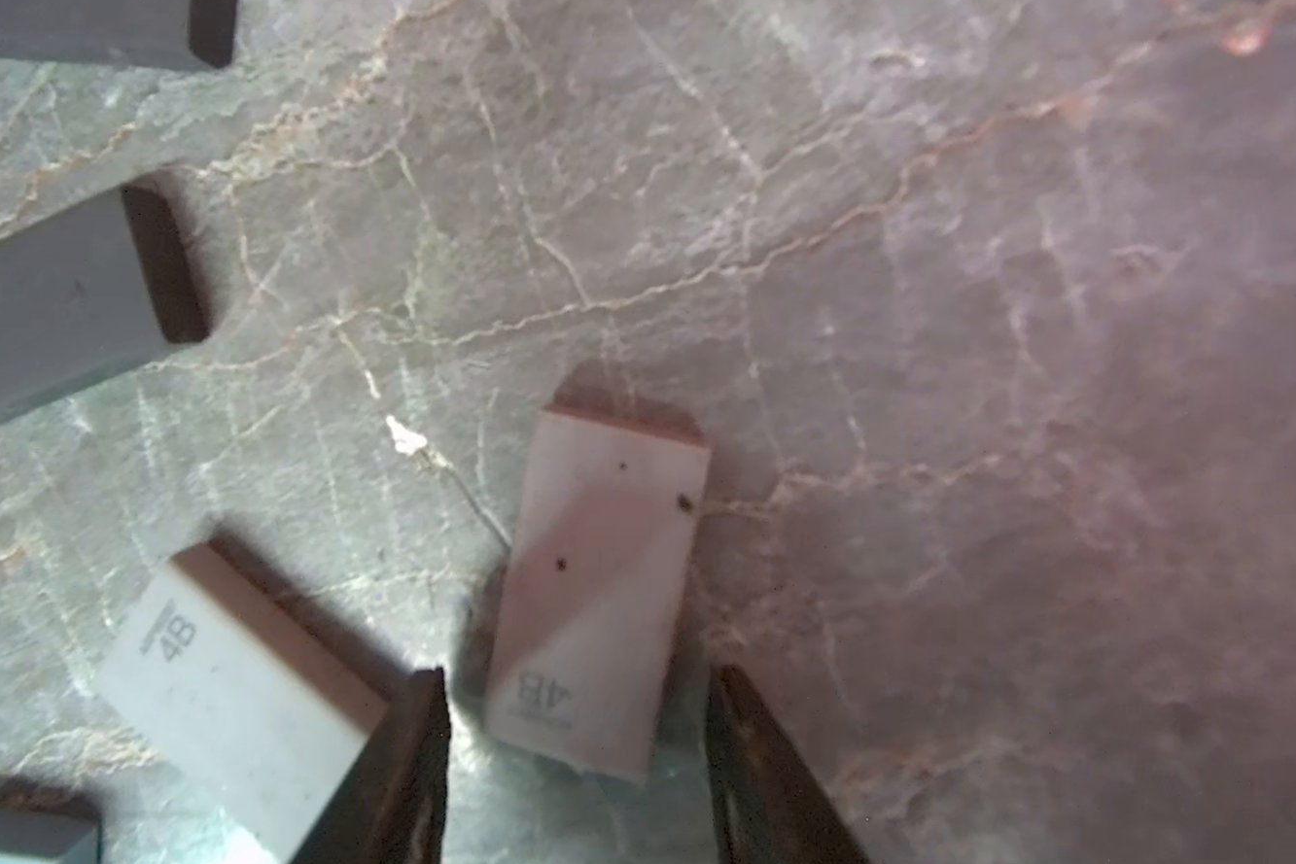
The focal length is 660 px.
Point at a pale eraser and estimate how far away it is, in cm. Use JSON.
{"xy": [612, 476], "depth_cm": 9.2}
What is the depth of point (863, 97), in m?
0.094
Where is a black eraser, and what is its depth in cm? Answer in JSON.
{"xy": [67, 301], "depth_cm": 10.3}
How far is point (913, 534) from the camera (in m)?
0.094
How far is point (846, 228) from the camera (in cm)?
9.5
